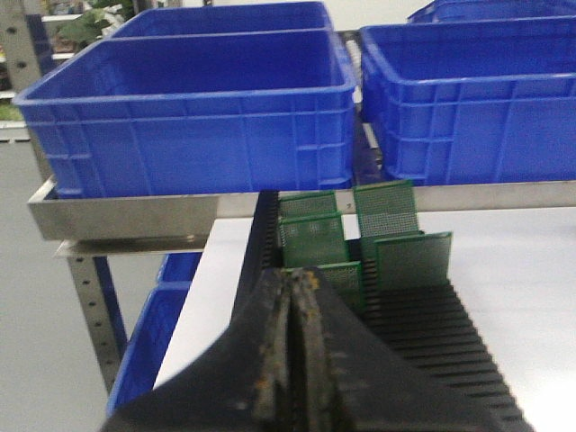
### How far into the scene is the spot at 349,144, counting from the camera? Roughly is fine.
Roughly 58 cm.

### Is the spot at 130,197 more distant from the camera than 40 cm?
Yes.

### Is the camera closer to the spot at 369,369 than to the spot at 75,374?
Yes.

### Order the spot at 438,372 and the spot at 340,94 by distance to the camera: which is closest?
The spot at 438,372.

### Quick sanity check: the spot at 490,63 more than 40 cm out from the camera?
Yes.

### Distance, the spot at 349,144 to the spot at 438,372? Roughly is fine.
Roughly 33 cm.

### How far is it from the spot at 75,374 over to the spot at 340,94? Roughly is fine.
Roughly 111 cm.

